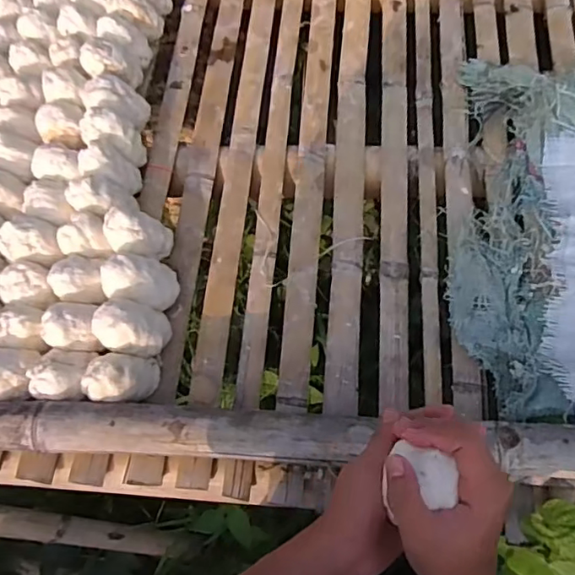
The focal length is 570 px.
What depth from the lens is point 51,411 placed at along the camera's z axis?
2.093ft

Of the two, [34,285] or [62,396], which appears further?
[34,285]

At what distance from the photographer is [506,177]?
85.6 centimetres

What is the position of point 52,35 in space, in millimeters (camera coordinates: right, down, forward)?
(-373, -398, 937)

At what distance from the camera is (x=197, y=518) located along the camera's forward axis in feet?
3.589

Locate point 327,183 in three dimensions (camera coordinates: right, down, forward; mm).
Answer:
(61, -157, 883)

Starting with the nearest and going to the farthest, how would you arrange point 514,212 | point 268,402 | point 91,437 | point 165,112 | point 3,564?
point 91,437 → point 268,402 → point 514,212 → point 165,112 → point 3,564

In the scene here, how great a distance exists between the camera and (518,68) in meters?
0.947

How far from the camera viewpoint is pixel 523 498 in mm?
652

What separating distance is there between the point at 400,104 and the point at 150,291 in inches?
20.56

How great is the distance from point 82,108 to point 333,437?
61.2 cm

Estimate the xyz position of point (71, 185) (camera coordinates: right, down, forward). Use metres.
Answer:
(-0.294, -0.137, 0.786)

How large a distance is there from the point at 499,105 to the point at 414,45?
19.8 cm

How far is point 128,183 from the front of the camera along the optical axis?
2.766 feet

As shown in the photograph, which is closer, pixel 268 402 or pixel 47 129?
pixel 268 402

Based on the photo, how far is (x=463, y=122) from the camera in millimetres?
920

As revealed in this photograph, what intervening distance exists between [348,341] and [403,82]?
0.483 metres

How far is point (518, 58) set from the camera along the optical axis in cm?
99.6

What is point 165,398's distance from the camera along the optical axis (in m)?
0.732

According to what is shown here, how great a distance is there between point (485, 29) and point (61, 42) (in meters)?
0.716

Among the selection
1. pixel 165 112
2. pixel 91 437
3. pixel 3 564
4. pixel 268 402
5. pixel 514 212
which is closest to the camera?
pixel 91 437

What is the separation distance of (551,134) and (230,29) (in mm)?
580

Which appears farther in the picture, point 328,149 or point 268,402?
point 328,149
